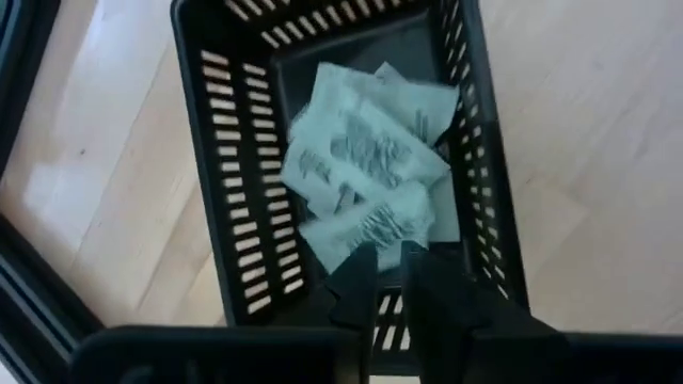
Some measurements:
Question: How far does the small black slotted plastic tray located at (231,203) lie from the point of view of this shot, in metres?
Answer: 0.150

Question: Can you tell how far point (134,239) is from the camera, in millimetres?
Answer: 233

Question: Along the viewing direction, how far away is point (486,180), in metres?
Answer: 0.117

